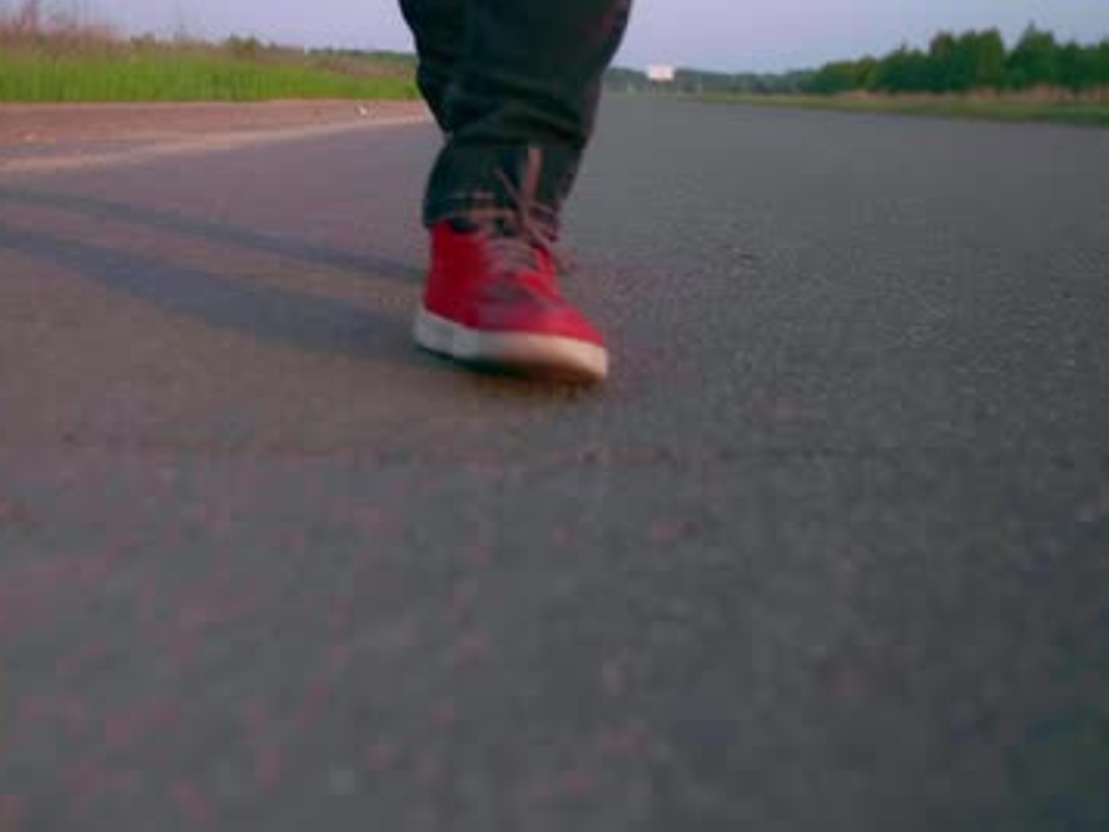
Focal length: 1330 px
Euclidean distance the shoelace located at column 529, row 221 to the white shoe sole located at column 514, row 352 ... 18 cm
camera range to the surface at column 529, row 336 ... 110 cm
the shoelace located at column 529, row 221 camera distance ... 124 cm
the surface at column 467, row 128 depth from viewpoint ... 125 cm
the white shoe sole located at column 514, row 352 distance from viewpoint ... 110 cm
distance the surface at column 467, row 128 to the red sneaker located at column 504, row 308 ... 22 cm
